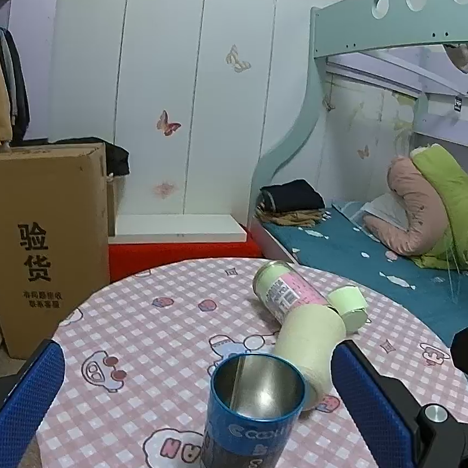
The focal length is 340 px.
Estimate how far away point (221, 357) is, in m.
0.40
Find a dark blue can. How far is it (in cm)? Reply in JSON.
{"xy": [257, 393], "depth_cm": 21.6}
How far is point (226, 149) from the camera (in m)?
1.81
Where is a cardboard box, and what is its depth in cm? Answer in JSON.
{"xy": [39, 201], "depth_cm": 102.7}
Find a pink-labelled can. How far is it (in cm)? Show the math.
Location: (278, 284)
Opposite edges: (269, 311), (303, 277)
Apparent span = sqrt((303 - 269)^2 + (311 - 277)^2) = 48 px
Physical span ≈ 6.6 cm
Distance from the camera = focal length * physical span / apparent span = 340 * 6.6 / 48 = 46.8 cm
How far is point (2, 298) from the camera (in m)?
1.16
